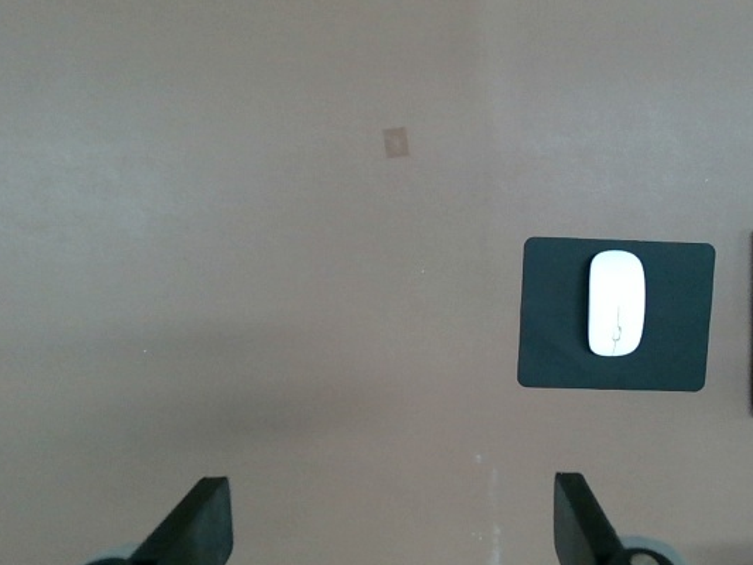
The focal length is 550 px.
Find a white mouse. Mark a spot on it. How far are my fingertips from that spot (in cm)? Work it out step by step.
Where the fingertips would meet: at (395, 484), depth ~ 16.4 cm
White mouse: at (615, 271), depth ~ 57.8 cm
Ahead = object depth - fingertip depth = 57.8 - 16.4 = 41.4 cm
Right of the fingertips ~ 20.6 cm
Down from the fingertips ~ -6.8 cm
Total distance = sqrt(ahead**2 + right**2 + down**2) = sqrt(41.4**2 + 20.6**2 + (-6.8)**2) = 46.7 cm
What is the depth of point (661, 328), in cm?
59.4
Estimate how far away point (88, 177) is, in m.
0.57
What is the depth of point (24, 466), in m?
0.59
